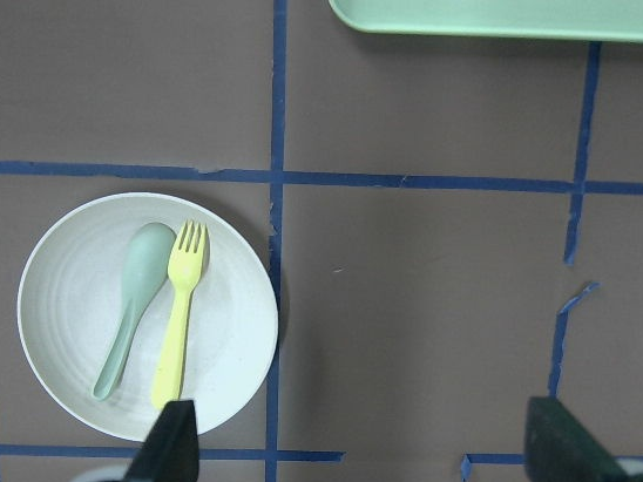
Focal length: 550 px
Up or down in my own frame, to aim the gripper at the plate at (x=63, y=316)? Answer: Down.
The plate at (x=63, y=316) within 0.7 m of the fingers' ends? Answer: Yes.
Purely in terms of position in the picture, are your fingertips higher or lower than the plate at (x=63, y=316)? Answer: Lower.
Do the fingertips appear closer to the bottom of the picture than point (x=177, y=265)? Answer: Yes.
